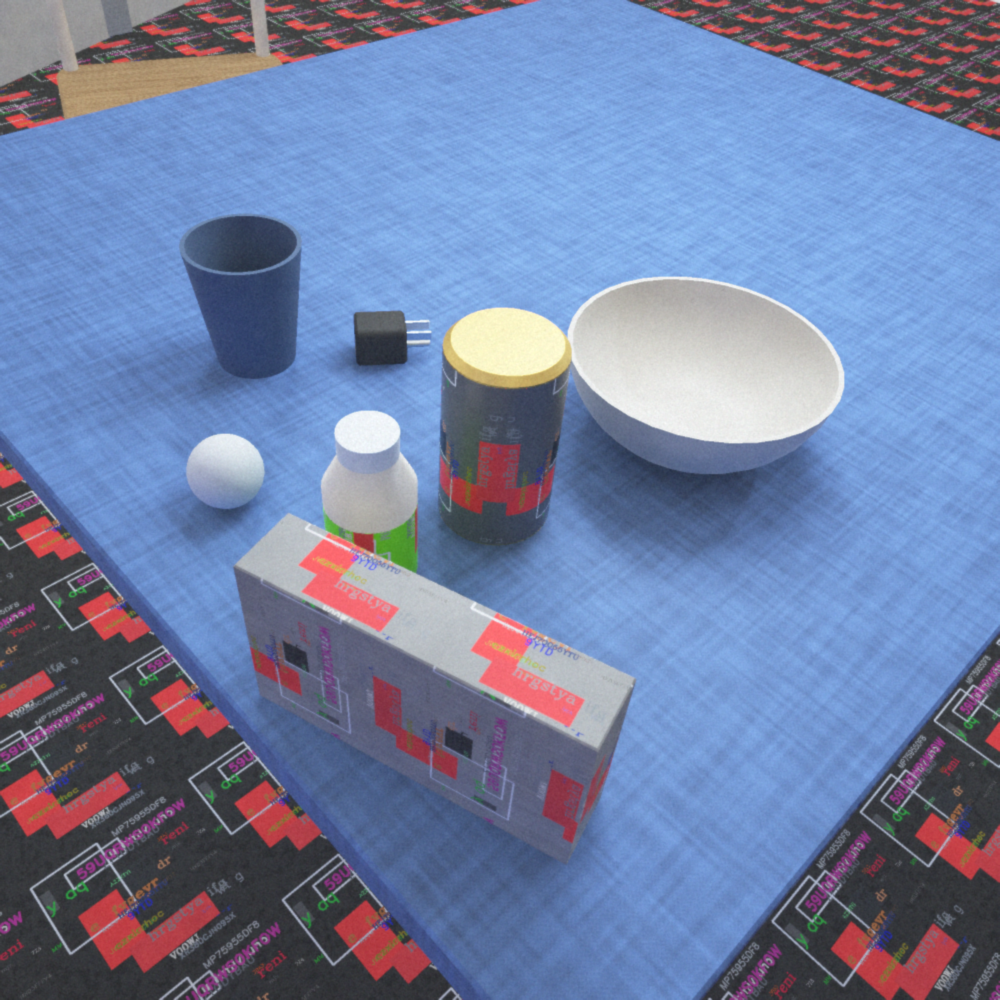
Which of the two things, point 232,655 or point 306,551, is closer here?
point 306,551

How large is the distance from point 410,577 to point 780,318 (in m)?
0.361

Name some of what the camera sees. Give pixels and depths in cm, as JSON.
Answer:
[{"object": "charger", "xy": [386, 337], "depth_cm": 62.6}, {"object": "ball", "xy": [225, 471], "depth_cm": 51.0}]

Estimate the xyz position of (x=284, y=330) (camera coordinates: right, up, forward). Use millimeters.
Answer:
(-141, 111, 607)

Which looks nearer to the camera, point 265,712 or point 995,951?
point 265,712

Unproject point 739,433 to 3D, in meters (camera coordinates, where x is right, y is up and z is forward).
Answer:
(0.158, 0.044, 0.612)

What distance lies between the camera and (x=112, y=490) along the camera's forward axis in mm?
543

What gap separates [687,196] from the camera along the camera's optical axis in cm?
85.6

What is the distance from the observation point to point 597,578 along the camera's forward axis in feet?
1.708

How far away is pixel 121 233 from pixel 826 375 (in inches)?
21.71

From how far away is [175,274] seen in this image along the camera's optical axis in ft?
2.321

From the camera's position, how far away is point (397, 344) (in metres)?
0.631

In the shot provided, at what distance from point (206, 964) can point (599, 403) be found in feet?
3.095

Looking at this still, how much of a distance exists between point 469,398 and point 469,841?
0.680 feet

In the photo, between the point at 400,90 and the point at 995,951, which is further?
the point at 995,951

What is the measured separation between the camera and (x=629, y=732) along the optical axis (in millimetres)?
452

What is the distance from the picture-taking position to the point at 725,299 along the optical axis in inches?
25.09

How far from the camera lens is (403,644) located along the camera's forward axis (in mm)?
361
